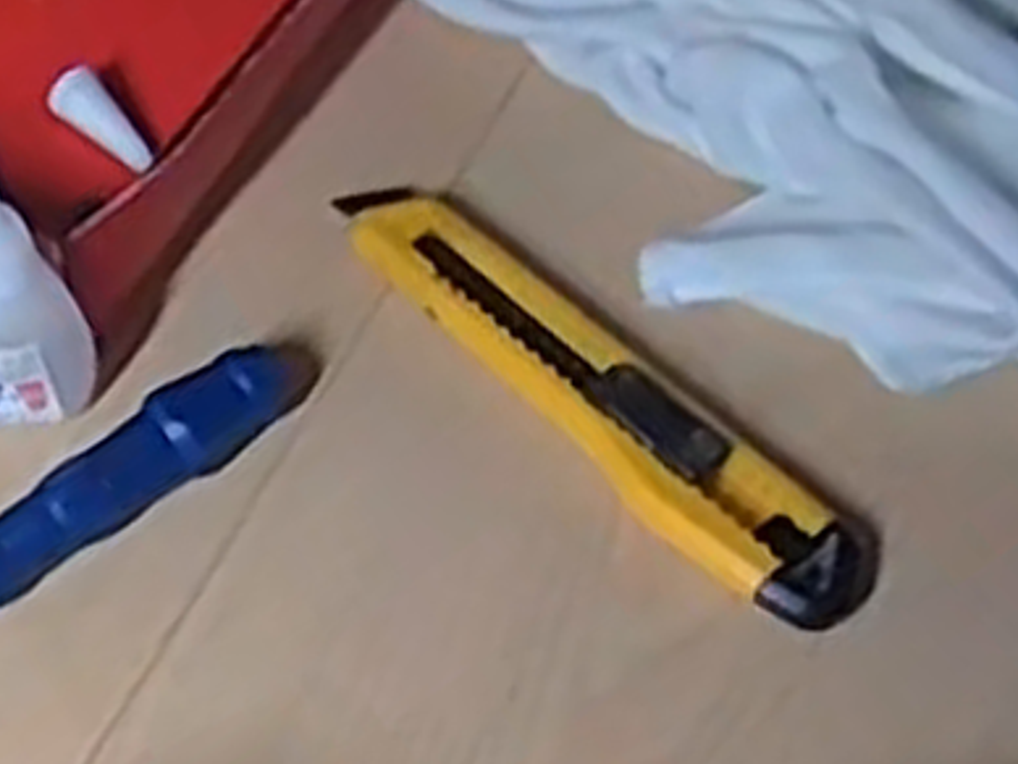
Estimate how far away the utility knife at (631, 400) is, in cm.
46.8
